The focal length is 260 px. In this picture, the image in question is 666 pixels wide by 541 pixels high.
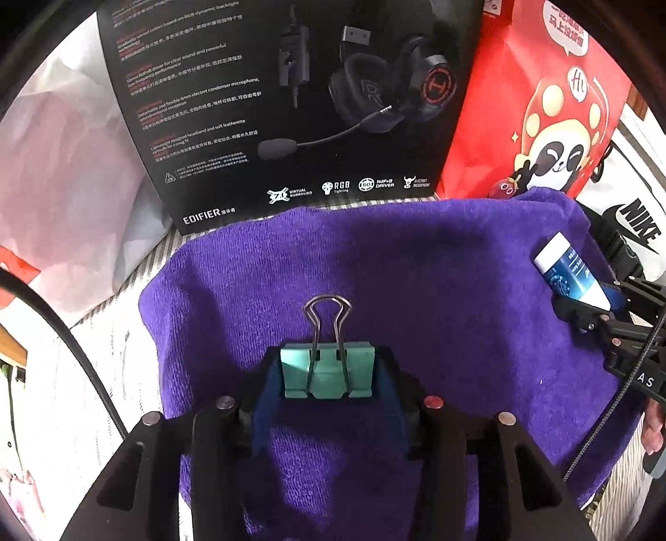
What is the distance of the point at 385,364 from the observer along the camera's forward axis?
0.10m

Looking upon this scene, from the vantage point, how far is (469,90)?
10.8 centimetres

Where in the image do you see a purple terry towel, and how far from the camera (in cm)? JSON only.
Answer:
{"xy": [375, 271], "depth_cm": 14.4}

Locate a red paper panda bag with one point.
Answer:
(541,104)

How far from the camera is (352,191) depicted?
17.5 cm

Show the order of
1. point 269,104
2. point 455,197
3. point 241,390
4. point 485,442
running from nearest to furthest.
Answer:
1. point 485,442
2. point 241,390
3. point 269,104
4. point 455,197

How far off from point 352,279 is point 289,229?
0.04 metres

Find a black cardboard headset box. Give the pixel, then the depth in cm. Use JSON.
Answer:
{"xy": [271, 104], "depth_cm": 10.8}

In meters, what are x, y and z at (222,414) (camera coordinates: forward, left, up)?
(0.070, 0.034, -0.040)

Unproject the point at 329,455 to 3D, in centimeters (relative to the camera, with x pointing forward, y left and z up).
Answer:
(10.3, 0.0, -7.8)

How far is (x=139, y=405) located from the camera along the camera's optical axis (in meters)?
0.11

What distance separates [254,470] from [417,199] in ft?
0.70

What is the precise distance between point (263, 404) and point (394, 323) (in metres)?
0.08

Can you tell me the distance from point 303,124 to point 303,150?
0.02m

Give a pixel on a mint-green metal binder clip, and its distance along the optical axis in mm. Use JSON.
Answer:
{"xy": [327, 375], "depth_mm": 109}

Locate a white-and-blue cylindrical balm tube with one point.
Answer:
(570, 271)

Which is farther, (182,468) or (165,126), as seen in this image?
(165,126)

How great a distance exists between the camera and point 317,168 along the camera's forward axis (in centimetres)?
15.2

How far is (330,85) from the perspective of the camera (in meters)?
0.10

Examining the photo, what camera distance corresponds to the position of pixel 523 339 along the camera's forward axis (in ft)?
0.42

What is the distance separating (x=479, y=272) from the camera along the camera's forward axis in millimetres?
150

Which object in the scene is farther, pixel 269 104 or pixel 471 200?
pixel 471 200
